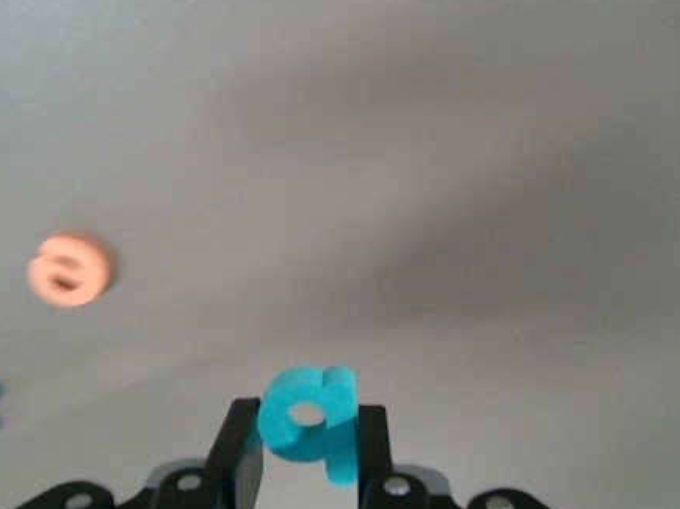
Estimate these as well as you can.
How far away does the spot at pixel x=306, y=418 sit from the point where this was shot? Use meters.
That's 0.16 meters.
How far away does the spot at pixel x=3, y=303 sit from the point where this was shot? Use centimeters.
Maybe 23 centimeters.
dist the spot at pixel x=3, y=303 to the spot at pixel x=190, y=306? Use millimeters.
Around 69 millimeters.
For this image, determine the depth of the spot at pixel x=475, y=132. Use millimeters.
Estimated at 217 millimeters.
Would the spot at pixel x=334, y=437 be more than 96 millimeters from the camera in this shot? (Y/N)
Y.
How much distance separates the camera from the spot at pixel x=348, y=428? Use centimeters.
It's 15 centimeters away.
